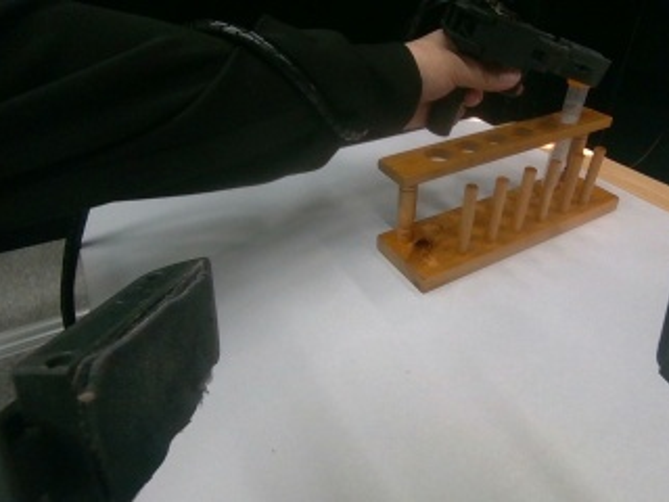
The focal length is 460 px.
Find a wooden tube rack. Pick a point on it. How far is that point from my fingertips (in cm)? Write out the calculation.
Where the fingertips would meet: pixel (425, 285), depth ≈ 11.2 cm
Wooden tube rack: pixel (444, 245), depth ≈ 37.0 cm
Forward = object depth - fingertip depth = 37.0 - 11.2 = 25.8 cm
Right of the fingertips ≈ 3.6 cm
Down from the fingertips ≈ -1.3 cm
Total distance = √(forward² + right² + down²) = √(25.8² + 3.6² + (-1.3)²) = 26.1 cm
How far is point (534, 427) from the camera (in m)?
0.256
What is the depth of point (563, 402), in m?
0.270
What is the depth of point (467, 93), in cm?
39.4
